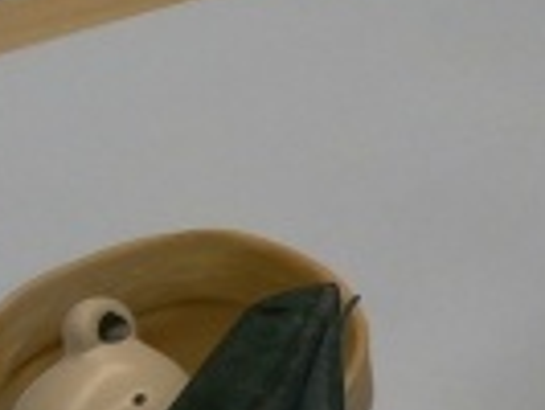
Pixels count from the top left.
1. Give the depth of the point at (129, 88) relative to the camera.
about 42.0 cm
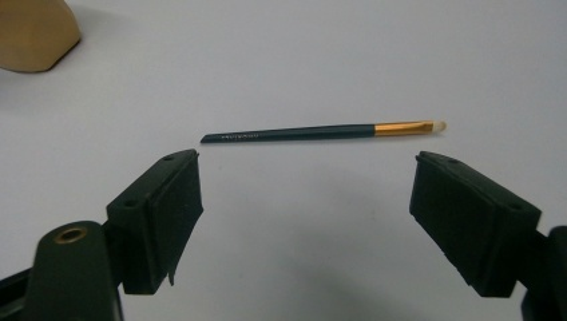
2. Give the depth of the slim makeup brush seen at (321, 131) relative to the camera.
about 18.1 cm
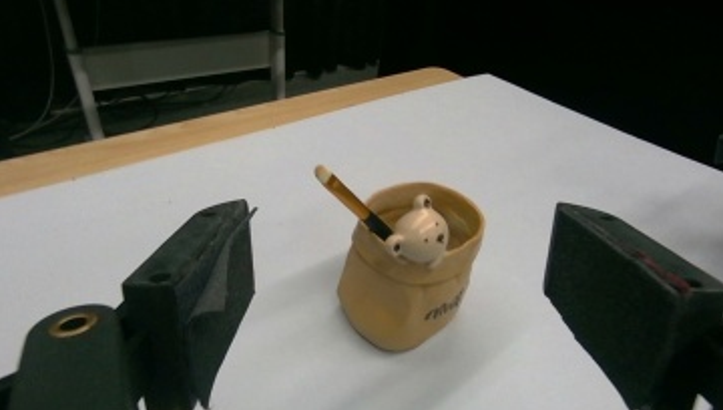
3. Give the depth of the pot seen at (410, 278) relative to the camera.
about 23.5 cm
